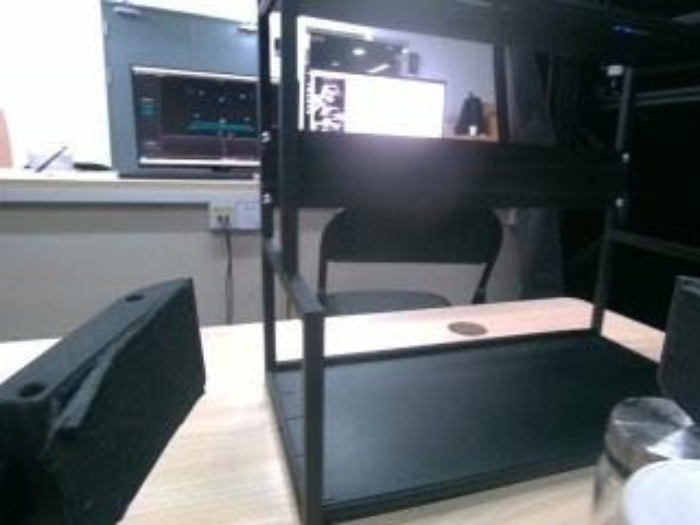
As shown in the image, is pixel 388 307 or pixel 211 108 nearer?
pixel 388 307

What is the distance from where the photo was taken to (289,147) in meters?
0.225

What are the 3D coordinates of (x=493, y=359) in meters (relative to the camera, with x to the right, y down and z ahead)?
(0.159, 0.108, 0.517)

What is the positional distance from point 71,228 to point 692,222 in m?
1.862

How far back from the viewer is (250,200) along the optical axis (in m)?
1.719

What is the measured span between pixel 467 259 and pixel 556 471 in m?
0.980

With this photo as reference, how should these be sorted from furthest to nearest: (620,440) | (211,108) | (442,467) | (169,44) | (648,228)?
1. (169,44)
2. (211,108)
3. (648,228)
4. (442,467)
5. (620,440)

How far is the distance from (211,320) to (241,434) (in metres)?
1.424

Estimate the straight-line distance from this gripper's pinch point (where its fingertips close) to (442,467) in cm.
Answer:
26.3

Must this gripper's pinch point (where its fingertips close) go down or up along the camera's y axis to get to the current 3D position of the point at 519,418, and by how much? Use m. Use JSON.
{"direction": "down", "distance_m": 0.126}

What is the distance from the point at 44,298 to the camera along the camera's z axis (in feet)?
5.149

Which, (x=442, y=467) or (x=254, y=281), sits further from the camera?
(x=254, y=281)

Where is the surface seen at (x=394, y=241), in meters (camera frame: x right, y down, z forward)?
(0.119, -0.054, 1.238)

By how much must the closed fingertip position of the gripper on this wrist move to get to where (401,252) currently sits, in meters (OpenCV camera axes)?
(0.121, -0.034, 1.142)

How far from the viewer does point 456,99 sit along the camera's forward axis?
378.0 cm

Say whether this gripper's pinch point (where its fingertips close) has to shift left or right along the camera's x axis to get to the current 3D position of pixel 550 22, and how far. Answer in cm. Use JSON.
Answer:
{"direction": "right", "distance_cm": 13.5}

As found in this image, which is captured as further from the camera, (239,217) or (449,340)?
(239,217)

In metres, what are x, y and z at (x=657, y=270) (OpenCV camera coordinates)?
(0.949, 0.024, 1.399)

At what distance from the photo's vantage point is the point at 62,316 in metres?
1.596

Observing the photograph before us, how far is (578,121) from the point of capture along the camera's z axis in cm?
167.7

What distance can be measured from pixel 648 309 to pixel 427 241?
792mm

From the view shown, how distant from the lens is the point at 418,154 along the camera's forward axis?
1.425 ft

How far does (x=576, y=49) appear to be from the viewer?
422 mm

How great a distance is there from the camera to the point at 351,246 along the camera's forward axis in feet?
4.051

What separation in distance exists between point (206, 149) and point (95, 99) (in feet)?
7.282

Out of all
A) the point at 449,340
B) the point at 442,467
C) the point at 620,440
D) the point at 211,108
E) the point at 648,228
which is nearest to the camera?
the point at 620,440

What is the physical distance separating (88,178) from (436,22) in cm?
153.0
